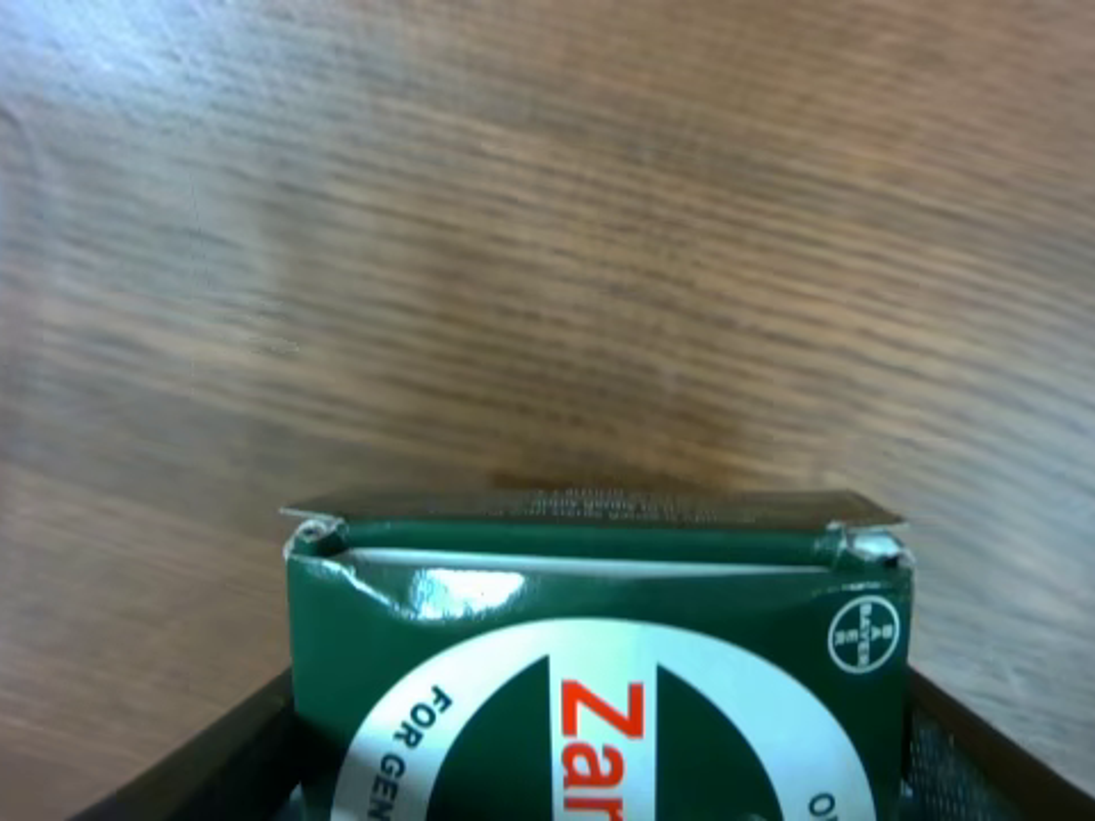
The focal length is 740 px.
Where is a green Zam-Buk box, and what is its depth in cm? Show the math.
Location: (589, 653)
Opposite edges: (295, 655), (906, 655)
Apparent size = 906 - 295 = 611 px
True size ≈ 5.9 cm
Depth = focal length * true size / apparent size = 740 * 5.9 / 611 = 7.1 cm
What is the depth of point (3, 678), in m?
0.124
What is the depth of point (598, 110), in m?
0.106
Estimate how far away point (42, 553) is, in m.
0.120
